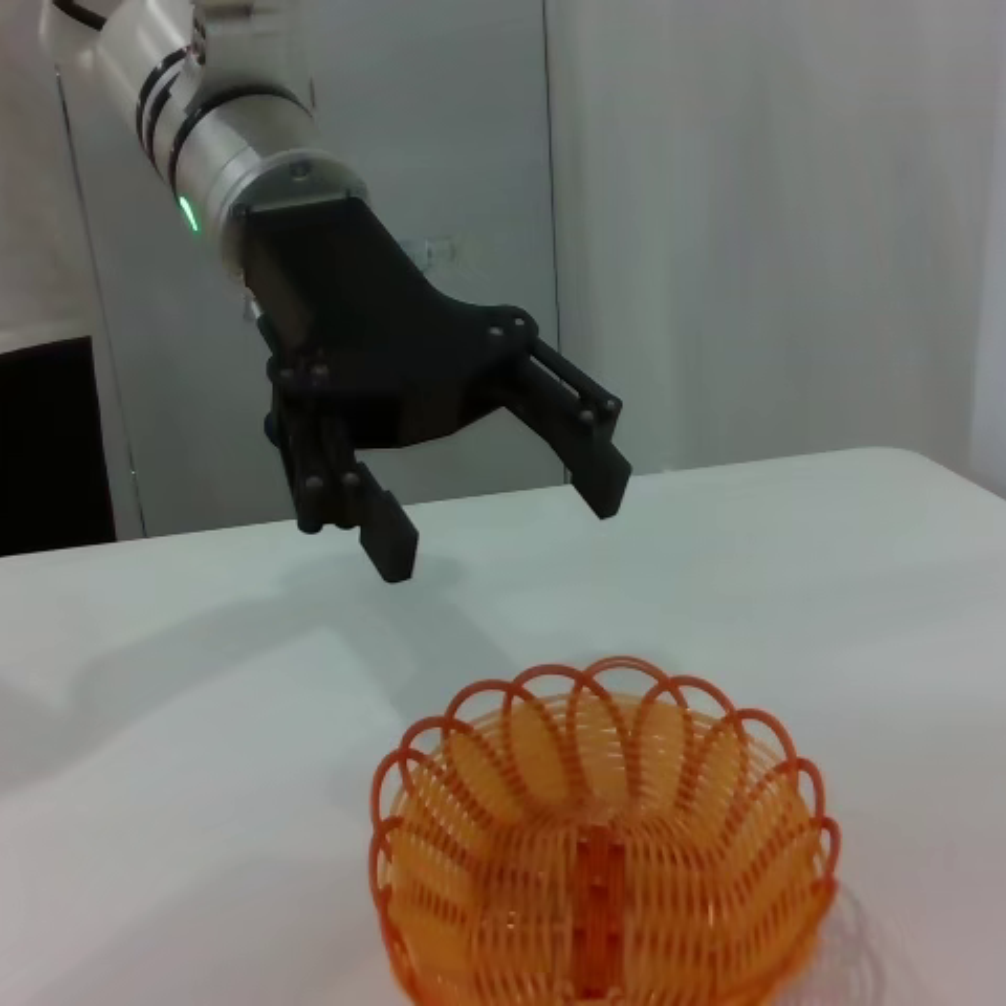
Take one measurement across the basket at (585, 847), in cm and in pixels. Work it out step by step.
Real size ≈ 16.4 cm
Opposite edges: (374, 832), (837, 832)
Apparent size = 837 - 374 = 463 px
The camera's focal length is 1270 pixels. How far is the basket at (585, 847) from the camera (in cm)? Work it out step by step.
Depth = focal length * real size / apparent size = 1270 * 16.4 / 463 = 45.0 cm
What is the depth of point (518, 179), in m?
1.679
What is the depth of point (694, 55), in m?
1.181
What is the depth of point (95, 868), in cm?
46.0
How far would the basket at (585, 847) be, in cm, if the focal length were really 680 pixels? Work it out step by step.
Depth = focal length * real size / apparent size = 680 * 16.4 / 463 = 24.1 cm
